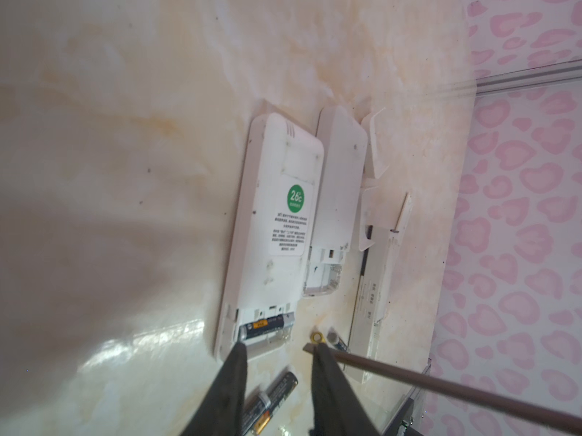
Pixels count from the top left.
> How long would a straight line from point 327,396 to the green sticker at 296,198 be?
9 centimetres
> what's the real distance point 509,245 to point 127,45
84 centimetres
> Range to the green sticker at 296,198?
14 centimetres
> What is the depth value of point 127,45?
9 centimetres
> How far away does point 426,164 sit from the point where this was shot?
40 centimetres
